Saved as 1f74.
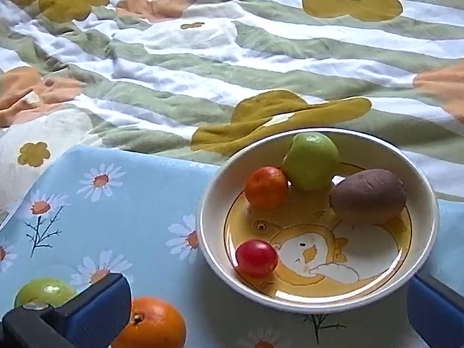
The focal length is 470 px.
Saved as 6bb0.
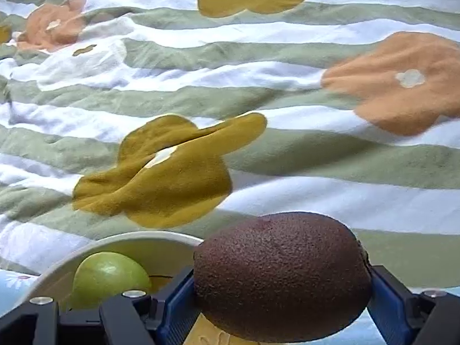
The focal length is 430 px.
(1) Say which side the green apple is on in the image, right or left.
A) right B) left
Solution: B
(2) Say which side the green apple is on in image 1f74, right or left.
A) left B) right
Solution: B
